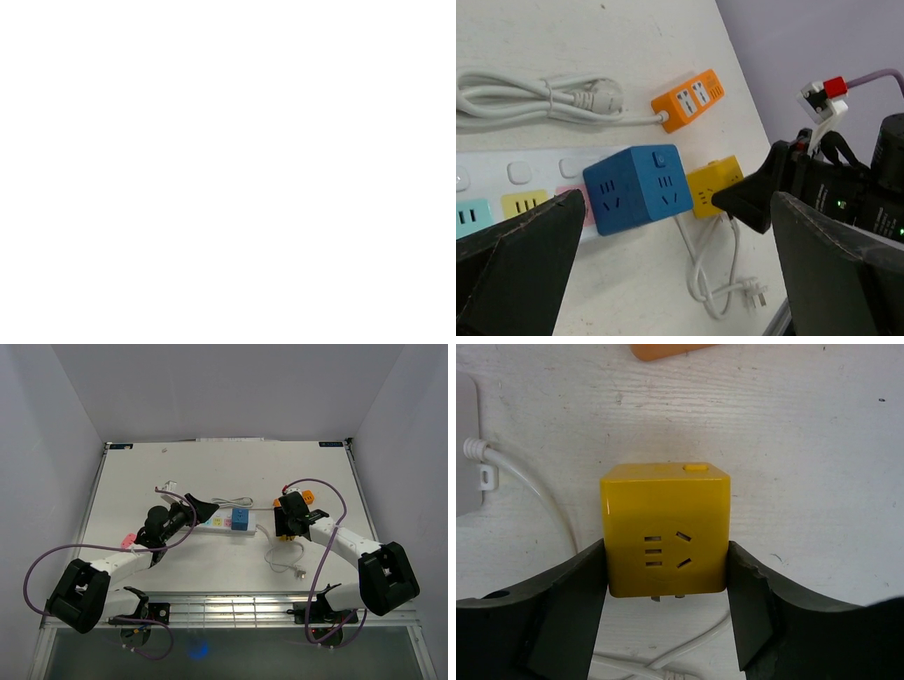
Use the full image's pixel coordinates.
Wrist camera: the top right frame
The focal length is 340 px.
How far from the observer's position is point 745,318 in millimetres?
464

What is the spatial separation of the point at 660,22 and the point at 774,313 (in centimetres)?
48.5

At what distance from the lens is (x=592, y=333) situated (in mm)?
285

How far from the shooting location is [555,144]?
0.312 metres

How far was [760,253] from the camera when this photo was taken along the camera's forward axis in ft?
1.820

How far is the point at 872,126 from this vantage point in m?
0.666

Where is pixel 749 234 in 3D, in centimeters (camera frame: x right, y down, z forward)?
(11.1, 10.5, 54.6)

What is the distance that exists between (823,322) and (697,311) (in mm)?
324

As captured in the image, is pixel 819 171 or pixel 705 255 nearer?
pixel 819 171

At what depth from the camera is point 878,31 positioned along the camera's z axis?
2.099 feet

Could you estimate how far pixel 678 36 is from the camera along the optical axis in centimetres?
55.9

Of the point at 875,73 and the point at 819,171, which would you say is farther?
the point at 875,73

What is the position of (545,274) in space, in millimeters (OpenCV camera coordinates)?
(-45, 35, 115)

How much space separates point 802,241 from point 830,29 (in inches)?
27.68

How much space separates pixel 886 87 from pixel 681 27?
0.411 m

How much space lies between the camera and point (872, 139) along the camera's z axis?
66.8 cm

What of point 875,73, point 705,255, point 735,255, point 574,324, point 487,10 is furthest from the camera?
point 875,73
